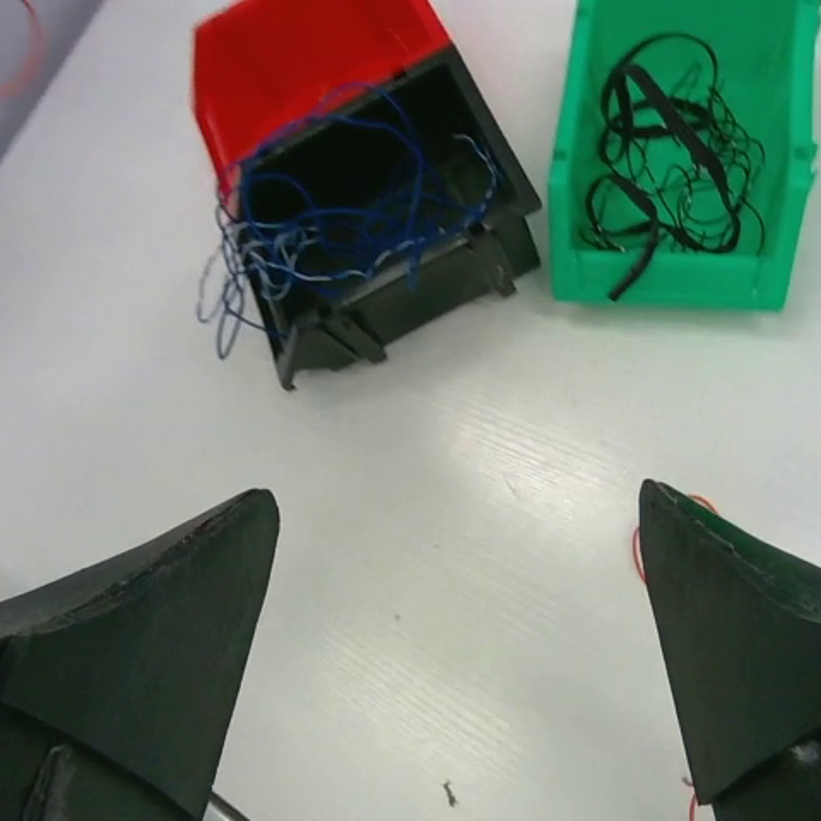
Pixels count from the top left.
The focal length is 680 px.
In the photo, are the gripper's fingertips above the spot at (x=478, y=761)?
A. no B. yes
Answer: B
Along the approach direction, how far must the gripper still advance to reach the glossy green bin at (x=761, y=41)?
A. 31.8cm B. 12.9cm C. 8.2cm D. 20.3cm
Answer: A
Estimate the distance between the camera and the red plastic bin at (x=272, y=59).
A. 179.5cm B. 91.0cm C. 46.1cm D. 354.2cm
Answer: C
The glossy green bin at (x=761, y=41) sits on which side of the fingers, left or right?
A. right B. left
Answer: A
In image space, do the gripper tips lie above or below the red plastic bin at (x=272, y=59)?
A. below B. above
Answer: A
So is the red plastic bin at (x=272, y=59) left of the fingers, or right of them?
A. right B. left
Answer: B
